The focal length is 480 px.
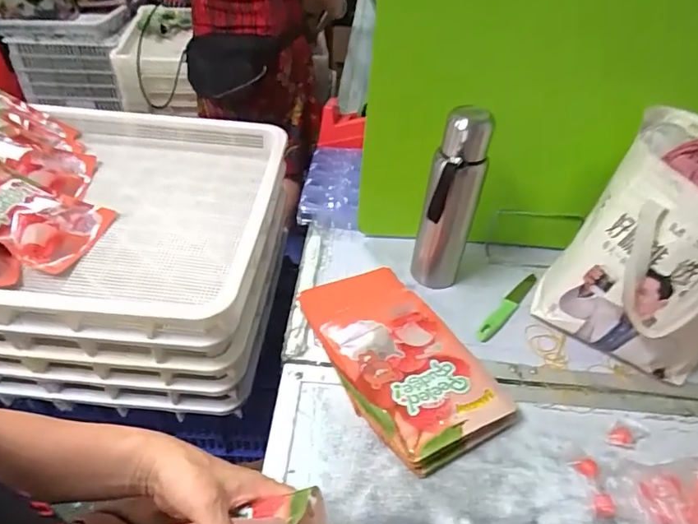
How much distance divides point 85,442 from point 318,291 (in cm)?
40.4

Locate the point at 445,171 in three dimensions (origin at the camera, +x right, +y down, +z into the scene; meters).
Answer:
(0.122, -0.114, 0.610)

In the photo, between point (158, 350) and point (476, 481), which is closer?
point (476, 481)

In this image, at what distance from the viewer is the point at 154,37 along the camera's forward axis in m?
1.63

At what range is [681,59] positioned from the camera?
24.54 inches

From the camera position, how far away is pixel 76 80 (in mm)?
2032

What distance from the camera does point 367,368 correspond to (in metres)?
0.62

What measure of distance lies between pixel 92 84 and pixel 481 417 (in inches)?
84.28

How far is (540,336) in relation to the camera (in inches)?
28.10

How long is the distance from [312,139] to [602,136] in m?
0.88

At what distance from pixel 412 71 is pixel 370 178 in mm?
330

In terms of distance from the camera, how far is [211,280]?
693 millimetres

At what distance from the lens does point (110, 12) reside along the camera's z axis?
6.531 ft

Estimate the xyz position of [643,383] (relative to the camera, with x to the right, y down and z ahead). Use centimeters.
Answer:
(40.5, 16.8, 65.8)

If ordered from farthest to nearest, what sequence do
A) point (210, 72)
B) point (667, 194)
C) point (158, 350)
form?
point (210, 72)
point (158, 350)
point (667, 194)

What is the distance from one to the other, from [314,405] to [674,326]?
44.2cm

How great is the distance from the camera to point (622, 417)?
0.62m

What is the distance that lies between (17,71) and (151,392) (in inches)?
76.96

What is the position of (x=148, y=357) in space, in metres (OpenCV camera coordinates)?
(-0.296, 0.141, 0.706)

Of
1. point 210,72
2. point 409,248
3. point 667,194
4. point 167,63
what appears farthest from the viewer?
point 167,63

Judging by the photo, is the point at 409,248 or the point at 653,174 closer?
the point at 653,174

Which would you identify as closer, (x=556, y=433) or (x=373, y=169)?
(x=556, y=433)

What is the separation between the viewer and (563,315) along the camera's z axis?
0.69 metres
